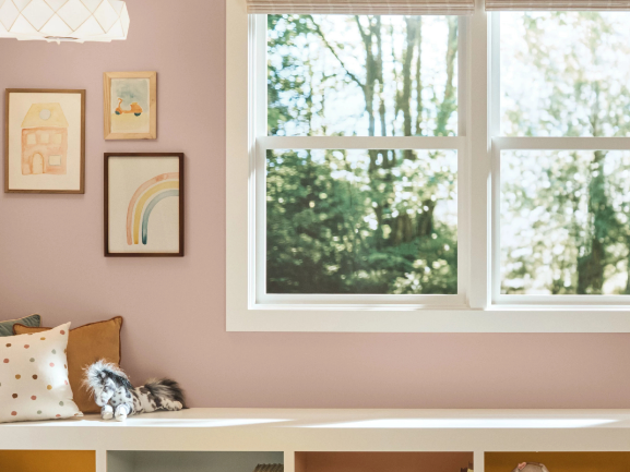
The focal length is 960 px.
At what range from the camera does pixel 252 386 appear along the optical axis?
4.08 metres

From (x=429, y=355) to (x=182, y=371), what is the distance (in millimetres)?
1058

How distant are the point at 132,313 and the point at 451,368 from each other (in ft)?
4.54

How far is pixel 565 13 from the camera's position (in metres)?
4.13

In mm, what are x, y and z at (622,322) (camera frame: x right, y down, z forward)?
(1300, 363, 3967)

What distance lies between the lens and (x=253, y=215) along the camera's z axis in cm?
417

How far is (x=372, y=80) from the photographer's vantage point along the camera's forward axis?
419cm

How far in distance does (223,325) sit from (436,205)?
106 centimetres

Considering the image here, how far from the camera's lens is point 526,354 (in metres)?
4.00

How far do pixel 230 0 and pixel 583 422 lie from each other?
2.27 m

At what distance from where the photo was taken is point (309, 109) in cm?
420

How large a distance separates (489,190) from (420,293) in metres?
0.54

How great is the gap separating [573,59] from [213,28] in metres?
1.56

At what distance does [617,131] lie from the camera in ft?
13.5

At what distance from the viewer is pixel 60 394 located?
3.76m

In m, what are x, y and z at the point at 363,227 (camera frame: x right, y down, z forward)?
(0.21, -0.04, 4.20)

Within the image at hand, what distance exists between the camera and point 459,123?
4149mm

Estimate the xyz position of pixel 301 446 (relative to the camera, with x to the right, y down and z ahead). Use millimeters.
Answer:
(-49, 791, 3561)
